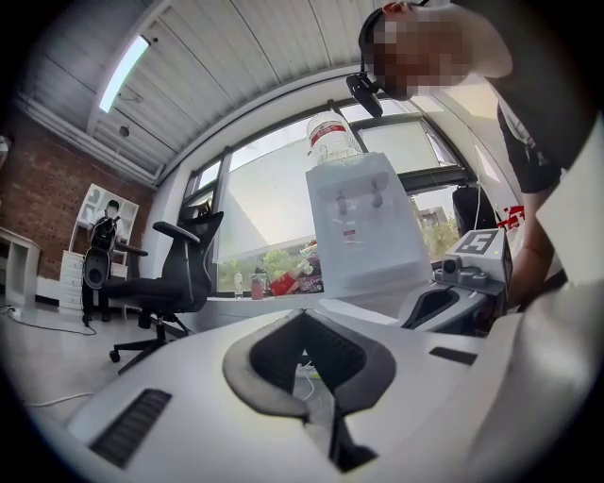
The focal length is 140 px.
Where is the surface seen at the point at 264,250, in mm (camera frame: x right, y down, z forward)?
(-321, 86, 1223)

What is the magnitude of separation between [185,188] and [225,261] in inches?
70.15

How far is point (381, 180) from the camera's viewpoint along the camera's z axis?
1.315 ft

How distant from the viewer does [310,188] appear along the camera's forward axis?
0.464 meters

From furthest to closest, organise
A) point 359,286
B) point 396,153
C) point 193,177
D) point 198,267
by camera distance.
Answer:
point 193,177 > point 396,153 > point 198,267 > point 359,286

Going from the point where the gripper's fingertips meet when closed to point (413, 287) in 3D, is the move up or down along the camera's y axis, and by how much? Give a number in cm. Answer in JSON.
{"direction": "down", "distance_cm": 6.9}

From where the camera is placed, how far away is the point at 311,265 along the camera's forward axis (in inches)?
32.51

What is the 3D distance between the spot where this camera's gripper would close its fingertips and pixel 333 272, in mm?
279

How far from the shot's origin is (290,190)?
130.0cm

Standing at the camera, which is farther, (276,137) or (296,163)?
(276,137)

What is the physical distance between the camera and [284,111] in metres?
1.508

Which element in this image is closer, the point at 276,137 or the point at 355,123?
the point at 355,123

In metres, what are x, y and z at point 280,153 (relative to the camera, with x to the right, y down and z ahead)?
(-0.240, -1.017, 1.495)

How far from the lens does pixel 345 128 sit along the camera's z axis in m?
0.573

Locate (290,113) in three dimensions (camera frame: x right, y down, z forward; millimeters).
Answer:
(-151, -1719, 1544)

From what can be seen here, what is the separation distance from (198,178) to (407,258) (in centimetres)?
300.5

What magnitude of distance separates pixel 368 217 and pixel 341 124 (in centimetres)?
52.7

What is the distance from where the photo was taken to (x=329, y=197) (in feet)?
1.455

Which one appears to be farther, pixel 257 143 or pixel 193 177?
pixel 193 177

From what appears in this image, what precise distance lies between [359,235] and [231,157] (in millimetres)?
2336

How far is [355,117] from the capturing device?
50.24 inches

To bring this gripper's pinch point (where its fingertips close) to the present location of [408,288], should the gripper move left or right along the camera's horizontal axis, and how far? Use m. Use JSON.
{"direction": "right", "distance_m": 0.270}

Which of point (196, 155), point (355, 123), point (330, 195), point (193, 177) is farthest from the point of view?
point (193, 177)

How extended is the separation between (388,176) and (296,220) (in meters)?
0.856

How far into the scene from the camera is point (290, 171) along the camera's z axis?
4.480ft

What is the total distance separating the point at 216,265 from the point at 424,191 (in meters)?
2.055

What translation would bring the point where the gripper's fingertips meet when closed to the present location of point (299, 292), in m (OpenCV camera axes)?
(-0.019, 0.254, 0.696)
